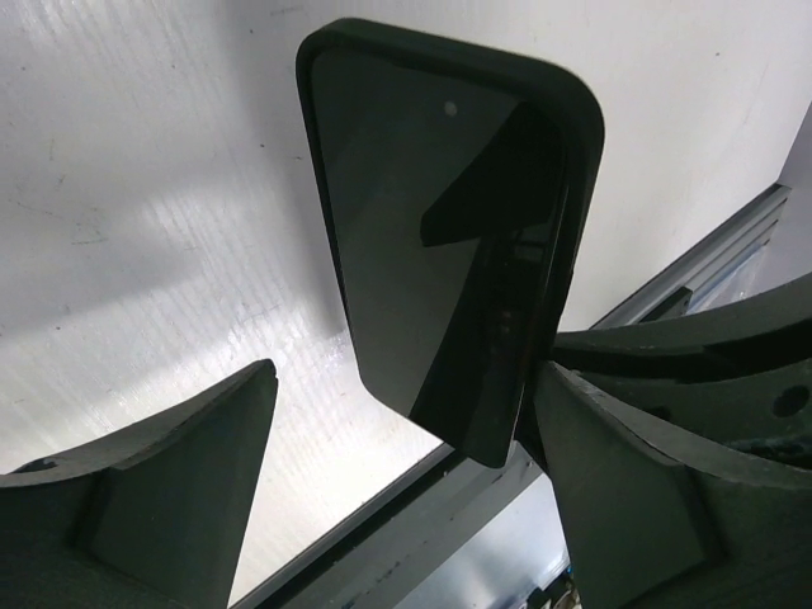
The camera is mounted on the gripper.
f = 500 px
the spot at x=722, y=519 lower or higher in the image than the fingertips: lower
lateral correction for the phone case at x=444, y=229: right
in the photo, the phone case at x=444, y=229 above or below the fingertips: above
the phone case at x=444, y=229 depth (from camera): 5.3 inches
